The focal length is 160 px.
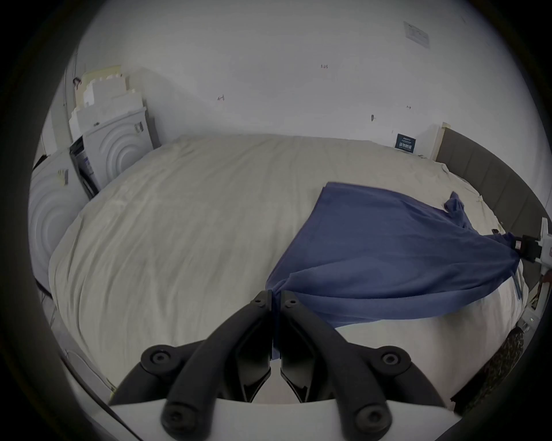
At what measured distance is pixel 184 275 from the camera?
0.22m

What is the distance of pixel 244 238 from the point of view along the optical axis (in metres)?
0.28

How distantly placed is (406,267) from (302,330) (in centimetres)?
25.0

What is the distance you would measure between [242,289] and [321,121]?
1.03 meters

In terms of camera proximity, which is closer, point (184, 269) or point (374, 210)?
point (184, 269)

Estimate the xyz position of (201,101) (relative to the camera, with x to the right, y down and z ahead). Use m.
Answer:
(-0.502, -0.806, 0.832)

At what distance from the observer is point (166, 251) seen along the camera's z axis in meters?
0.25

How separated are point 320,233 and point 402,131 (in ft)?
3.75

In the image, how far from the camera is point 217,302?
0.20 metres

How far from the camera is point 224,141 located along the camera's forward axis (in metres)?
0.76

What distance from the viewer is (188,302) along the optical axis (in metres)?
0.19

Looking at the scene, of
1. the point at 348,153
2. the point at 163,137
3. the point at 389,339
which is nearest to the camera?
the point at 389,339

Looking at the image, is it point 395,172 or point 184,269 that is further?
point 395,172

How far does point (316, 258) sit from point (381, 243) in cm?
12.8

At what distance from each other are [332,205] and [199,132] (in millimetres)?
1123

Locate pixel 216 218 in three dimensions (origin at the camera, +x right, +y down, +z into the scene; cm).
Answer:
(-12.2, -0.5, 31.7)

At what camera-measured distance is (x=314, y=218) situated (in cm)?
30.3

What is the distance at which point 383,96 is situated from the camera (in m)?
0.67

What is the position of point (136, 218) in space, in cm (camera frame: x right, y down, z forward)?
(-35.7, -0.7, 31.8)

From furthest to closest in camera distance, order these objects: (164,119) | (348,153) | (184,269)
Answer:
(164,119) → (348,153) → (184,269)

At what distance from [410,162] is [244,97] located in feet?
3.37

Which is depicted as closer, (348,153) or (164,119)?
(348,153)

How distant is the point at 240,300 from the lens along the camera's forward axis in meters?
0.20
